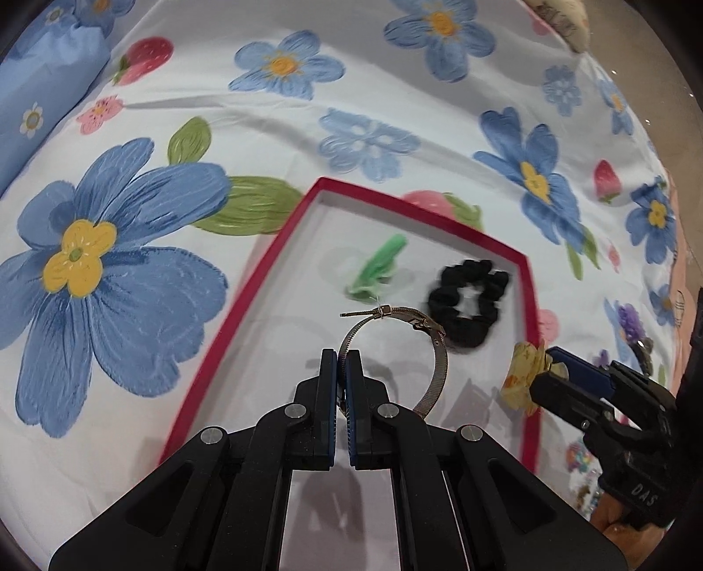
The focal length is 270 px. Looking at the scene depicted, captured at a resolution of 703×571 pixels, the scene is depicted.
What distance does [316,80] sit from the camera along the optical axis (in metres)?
0.266

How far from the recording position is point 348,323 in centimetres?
18.0

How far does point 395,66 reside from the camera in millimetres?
271

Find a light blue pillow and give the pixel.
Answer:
[48, 75]

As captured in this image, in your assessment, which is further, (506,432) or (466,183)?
(466,183)

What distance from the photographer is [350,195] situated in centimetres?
23.2

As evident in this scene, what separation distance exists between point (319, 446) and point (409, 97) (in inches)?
15.62

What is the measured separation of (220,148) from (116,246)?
5.41 inches

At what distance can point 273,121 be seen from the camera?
24.1 centimetres

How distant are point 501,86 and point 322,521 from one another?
0.549 meters

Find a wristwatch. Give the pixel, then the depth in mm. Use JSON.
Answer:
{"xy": [440, 352], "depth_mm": 135}

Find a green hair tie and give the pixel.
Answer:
(378, 268)

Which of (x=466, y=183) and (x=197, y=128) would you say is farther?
(x=466, y=183)

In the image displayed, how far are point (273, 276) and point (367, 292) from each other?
0.068 metres

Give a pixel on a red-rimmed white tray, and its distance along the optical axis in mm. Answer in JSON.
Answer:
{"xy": [246, 308], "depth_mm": 159}

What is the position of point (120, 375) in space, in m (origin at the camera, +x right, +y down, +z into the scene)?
(-0.131, 0.052, 0.117)

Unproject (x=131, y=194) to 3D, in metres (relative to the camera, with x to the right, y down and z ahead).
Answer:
(-0.184, -0.084, 0.178)

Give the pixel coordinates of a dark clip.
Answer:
(644, 355)

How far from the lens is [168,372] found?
0.131 metres

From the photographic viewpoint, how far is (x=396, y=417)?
7.6 centimetres

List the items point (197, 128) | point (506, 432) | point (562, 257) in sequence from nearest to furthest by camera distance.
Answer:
point (506, 432) < point (197, 128) < point (562, 257)

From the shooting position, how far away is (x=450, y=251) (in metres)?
0.235

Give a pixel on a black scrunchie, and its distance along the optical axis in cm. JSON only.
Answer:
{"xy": [466, 308], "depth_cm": 18.8}
